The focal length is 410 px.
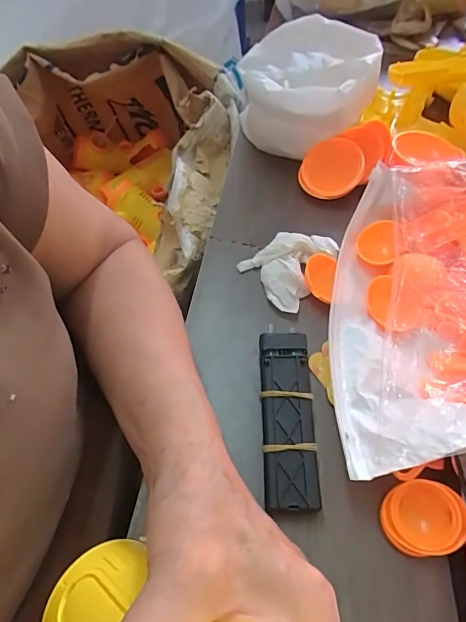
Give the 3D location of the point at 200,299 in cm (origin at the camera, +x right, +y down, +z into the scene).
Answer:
(-2.6, -0.9, 32.7)

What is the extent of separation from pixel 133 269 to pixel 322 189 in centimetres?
19.5

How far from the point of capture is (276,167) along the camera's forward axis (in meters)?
0.421

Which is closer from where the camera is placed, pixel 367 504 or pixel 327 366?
pixel 367 504

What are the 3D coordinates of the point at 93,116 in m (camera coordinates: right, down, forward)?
(-0.229, -0.321, 0.679)

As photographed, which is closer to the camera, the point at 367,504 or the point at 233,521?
the point at 233,521

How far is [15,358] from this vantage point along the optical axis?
0.588ft

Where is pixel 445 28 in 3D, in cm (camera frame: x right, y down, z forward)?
(29.2, -38.7, 56.4)

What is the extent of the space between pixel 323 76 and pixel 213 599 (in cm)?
44.2

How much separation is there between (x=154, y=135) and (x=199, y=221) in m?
0.351

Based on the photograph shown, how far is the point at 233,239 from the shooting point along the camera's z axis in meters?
0.361

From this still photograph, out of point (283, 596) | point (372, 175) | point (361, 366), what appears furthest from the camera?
point (372, 175)

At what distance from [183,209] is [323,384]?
0.227 m

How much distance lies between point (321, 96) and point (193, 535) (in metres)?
0.341

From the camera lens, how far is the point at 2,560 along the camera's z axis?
16.8cm

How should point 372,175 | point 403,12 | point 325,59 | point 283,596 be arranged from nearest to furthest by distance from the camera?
1. point 283,596
2. point 372,175
3. point 325,59
4. point 403,12

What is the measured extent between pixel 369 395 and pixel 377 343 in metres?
0.041

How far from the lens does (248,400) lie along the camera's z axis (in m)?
0.283

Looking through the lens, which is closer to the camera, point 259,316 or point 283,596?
point 283,596

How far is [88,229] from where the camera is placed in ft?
0.902

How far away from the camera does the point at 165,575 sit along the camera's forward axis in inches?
5.08

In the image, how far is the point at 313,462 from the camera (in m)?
0.243

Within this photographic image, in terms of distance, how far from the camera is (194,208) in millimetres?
416
